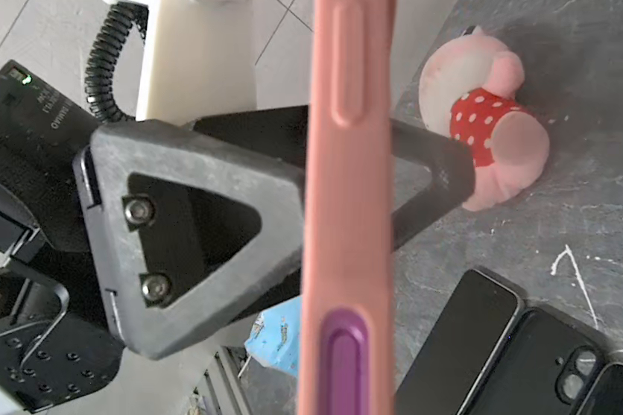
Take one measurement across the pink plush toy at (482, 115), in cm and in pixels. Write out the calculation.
True span ≈ 15.7 cm
Edge pixels: (448, 43), (519, 191)
Apparent span = sqrt((519 - 448)^2 + (191 - 43)^2) = 164 px
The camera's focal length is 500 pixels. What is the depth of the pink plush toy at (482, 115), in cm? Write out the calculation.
Depth = focal length * true span / apparent span = 500 * 15.7 / 164 = 47.9 cm
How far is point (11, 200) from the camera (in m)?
0.184
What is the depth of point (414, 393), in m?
0.440
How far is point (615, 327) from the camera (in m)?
0.341
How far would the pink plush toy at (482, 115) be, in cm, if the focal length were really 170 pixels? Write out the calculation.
Depth = focal length * true span / apparent span = 170 * 15.7 / 164 = 16.3 cm
